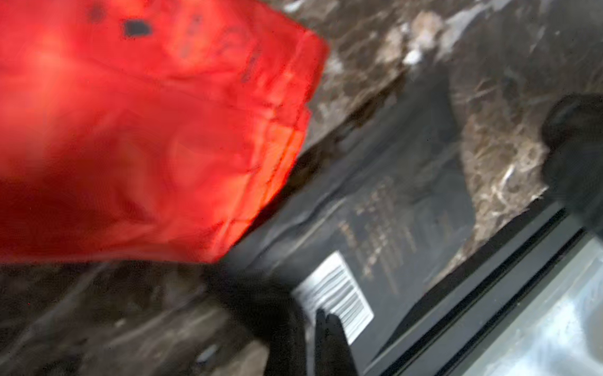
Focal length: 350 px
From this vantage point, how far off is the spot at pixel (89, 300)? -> 8 cm
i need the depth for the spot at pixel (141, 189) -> 7 cm
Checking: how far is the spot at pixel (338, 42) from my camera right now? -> 9 cm
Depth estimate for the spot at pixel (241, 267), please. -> 9 cm
